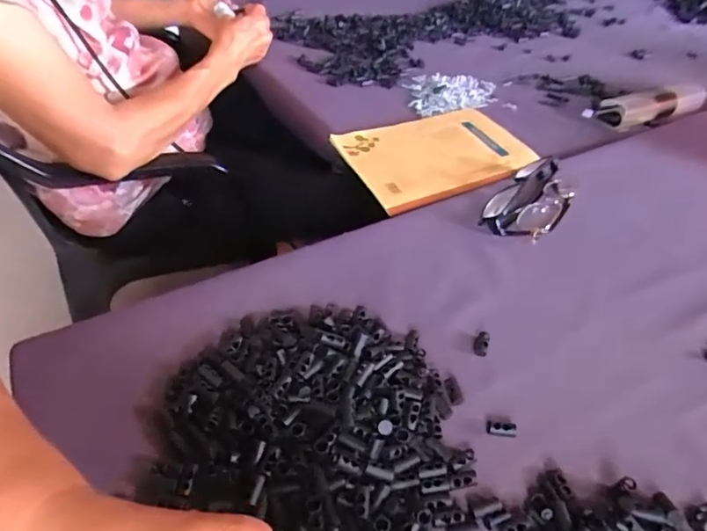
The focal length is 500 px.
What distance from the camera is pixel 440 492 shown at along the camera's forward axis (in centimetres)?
30.0

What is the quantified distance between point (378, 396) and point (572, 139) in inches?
19.78

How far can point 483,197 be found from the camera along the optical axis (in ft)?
1.692

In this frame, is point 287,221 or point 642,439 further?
point 287,221

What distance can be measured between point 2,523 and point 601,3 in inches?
51.43

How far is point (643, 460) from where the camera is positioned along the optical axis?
0.330 meters

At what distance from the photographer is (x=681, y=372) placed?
0.381m

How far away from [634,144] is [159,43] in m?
0.676

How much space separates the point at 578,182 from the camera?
54.8 centimetres

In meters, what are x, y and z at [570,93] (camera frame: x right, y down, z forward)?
(0.321, -0.255, 0.742)

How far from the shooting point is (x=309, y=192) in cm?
70.1

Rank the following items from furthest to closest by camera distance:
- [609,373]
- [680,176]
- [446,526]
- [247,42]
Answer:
[247,42] → [680,176] → [609,373] → [446,526]

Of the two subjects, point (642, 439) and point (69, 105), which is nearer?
point (642, 439)

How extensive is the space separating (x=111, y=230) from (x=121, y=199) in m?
0.060

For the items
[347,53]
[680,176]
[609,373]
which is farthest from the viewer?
[347,53]

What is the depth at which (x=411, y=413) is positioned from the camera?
0.327 meters

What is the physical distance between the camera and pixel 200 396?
324mm

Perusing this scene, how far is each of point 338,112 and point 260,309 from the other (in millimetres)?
413

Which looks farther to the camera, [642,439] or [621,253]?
[621,253]

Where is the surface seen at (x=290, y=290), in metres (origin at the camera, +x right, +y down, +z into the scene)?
(-0.051, 0.020, 0.405)

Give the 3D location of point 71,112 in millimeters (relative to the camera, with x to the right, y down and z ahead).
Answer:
(-288, -157, 511)

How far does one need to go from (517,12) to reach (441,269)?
732 mm

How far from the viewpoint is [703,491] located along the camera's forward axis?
12.42 inches
